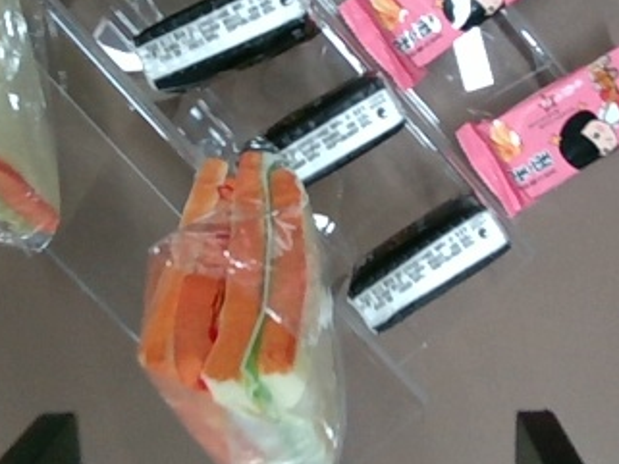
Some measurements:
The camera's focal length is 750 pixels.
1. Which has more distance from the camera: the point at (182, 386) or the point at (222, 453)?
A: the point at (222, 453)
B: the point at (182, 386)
A
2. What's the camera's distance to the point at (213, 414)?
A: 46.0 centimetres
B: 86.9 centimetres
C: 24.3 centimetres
C
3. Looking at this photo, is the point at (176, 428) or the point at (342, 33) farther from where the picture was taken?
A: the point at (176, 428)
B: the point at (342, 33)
A
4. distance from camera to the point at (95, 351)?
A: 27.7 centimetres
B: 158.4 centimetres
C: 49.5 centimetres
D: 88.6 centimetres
C
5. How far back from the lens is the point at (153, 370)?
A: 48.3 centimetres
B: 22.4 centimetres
B
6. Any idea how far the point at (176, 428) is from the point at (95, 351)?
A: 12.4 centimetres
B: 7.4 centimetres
B
